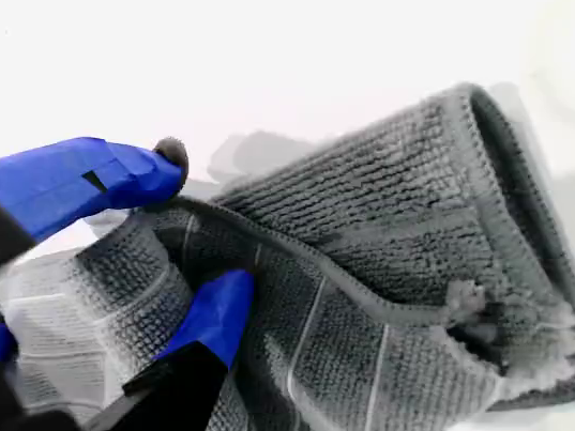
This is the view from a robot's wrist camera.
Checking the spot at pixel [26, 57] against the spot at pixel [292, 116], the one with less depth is the spot at pixel [292, 116].
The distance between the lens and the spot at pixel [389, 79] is 4.9 inches.
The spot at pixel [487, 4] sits 4.3 inches from the camera.
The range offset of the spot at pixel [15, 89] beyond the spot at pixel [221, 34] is 2.2 inches.
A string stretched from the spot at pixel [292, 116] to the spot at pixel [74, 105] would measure 3.8 inches.
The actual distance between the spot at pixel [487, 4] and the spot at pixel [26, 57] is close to 6.8 inches.
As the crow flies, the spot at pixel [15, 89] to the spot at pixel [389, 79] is 6.4 inches.
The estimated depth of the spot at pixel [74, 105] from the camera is 7.4 inches.
